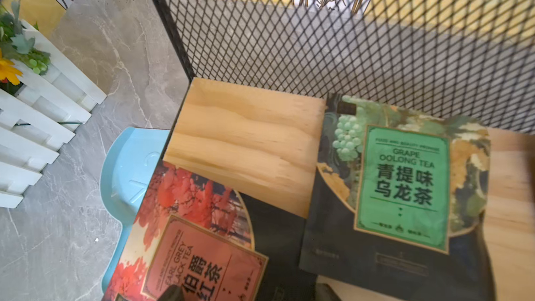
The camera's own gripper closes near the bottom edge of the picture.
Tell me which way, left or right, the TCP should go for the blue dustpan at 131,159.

left

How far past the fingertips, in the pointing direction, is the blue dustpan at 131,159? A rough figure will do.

approx. 8 in

